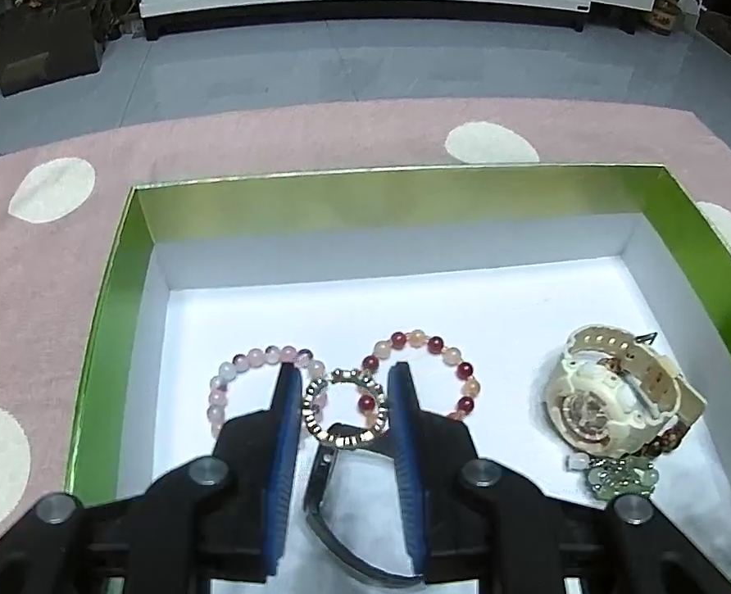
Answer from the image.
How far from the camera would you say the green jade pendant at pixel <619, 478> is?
About 19.3cm

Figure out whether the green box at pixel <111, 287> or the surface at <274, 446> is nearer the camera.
The surface at <274, 446>

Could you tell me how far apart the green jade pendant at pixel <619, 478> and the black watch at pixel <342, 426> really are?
About 12.6cm

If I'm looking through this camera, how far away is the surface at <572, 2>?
About 159.8cm

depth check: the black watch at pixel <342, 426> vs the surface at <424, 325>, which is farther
The surface at <424, 325>

